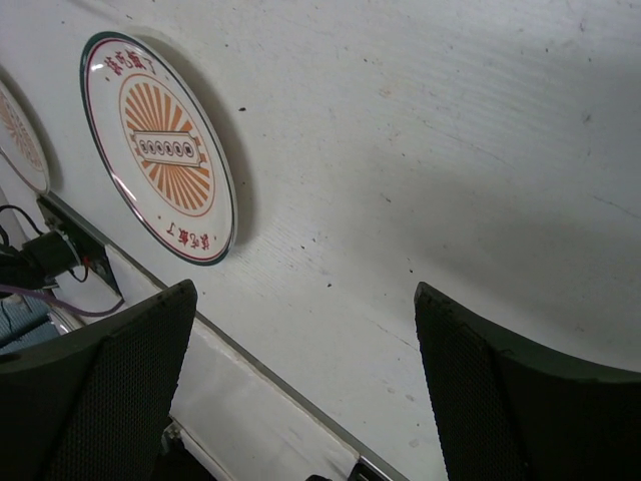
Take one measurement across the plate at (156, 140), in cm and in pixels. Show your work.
Physical span ≈ 17.3 cm
Edge pixels: (102, 33), (217, 263)
Apparent span = √((217 - 102)² + (263 - 33)²) = 257 px
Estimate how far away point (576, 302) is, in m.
0.17
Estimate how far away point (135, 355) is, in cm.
10.1
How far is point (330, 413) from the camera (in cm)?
36.2
